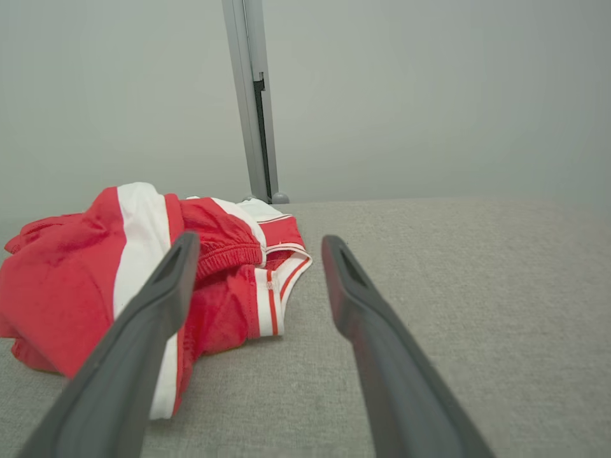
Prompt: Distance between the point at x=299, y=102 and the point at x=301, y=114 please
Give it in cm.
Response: About 2.3 cm, straight-line.

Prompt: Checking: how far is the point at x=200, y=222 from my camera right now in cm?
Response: That's 22.0 cm.

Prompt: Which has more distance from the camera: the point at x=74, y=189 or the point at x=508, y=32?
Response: The point at x=74, y=189 is deeper.

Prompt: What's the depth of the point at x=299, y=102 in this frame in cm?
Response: Looks like 60.2 cm.

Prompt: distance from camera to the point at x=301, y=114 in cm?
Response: Depth: 61.4 cm.

